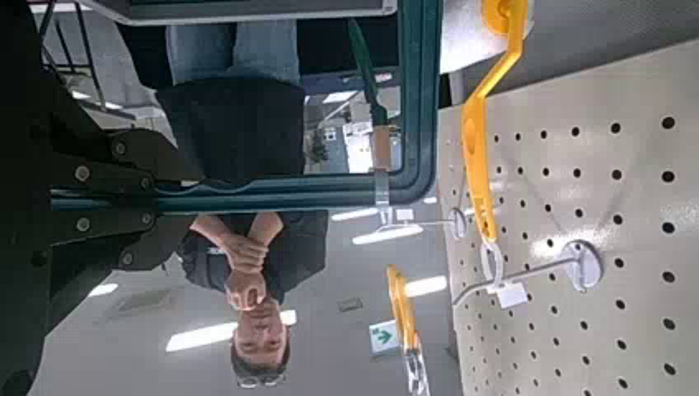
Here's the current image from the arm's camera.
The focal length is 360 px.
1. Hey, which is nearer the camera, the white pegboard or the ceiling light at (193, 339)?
The white pegboard.
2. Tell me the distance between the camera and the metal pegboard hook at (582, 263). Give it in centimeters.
25.3cm.
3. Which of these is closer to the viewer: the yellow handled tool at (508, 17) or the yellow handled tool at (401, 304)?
The yellow handled tool at (508, 17).
